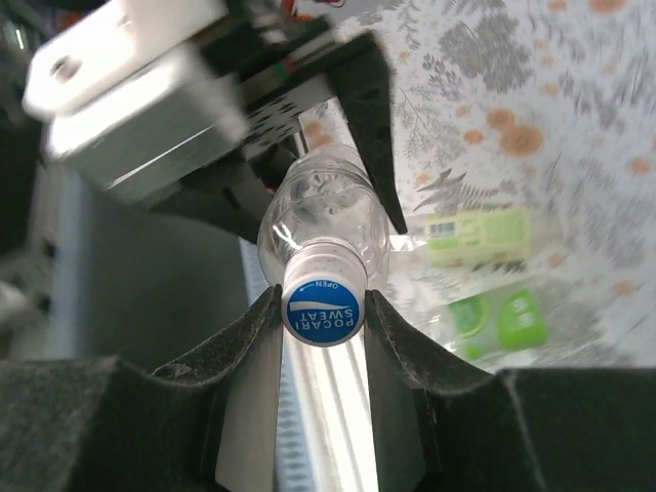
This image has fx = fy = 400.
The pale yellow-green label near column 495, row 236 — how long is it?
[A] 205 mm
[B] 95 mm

[B] 95 mm

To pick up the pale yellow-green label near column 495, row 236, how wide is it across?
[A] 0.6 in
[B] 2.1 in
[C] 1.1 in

[B] 2.1 in

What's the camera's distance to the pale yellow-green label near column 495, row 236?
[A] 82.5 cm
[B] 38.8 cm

[B] 38.8 cm

